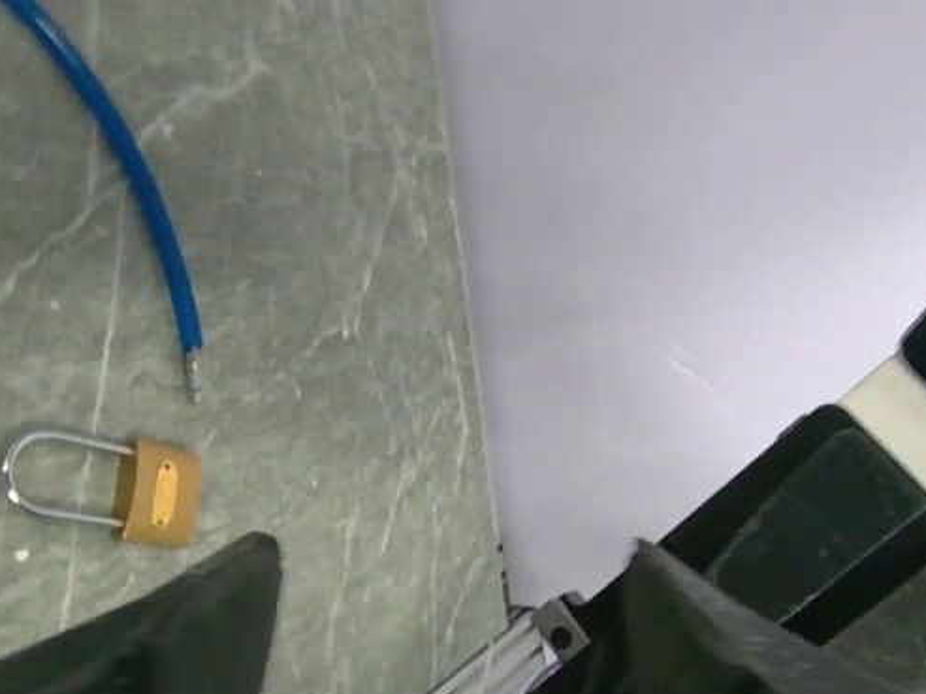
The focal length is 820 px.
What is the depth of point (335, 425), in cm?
62.5
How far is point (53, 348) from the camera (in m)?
0.42
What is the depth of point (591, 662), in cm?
19.3
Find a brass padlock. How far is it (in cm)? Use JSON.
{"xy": [151, 518], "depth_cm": 45.8}
